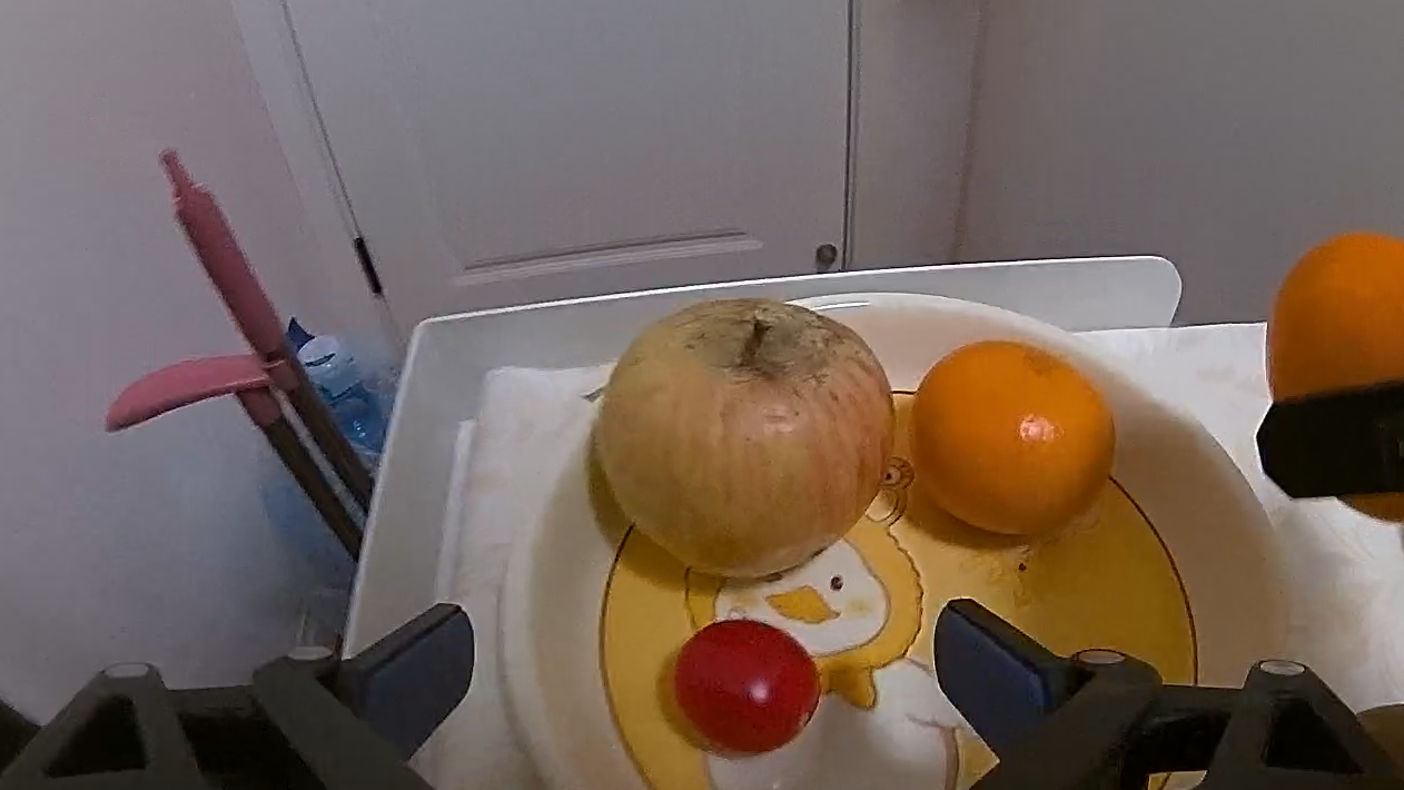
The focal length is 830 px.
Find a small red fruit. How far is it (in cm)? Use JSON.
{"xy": [743, 682], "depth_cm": 17.4}
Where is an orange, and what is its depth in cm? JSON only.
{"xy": [1015, 441], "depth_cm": 19.9}
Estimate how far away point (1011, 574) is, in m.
0.218
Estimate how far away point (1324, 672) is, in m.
0.187
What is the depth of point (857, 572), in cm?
22.2
